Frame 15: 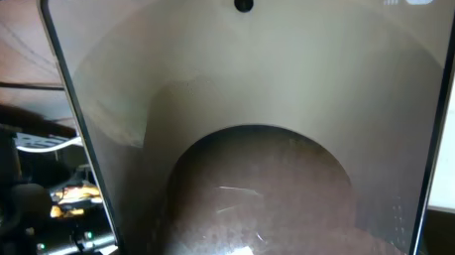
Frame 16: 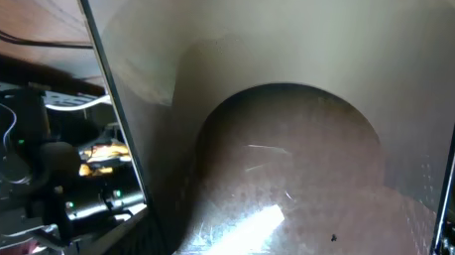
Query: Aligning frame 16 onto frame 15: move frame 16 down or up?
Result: Down.
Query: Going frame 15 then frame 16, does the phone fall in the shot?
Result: No.
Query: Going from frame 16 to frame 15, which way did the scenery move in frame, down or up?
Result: Down.
